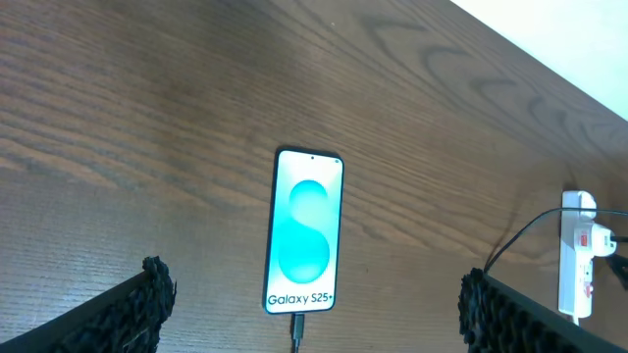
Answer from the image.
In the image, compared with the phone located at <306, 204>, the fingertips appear lower.
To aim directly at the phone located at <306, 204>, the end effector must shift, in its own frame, down.
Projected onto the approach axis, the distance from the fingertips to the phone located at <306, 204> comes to 20.3cm.
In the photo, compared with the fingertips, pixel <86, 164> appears higher.
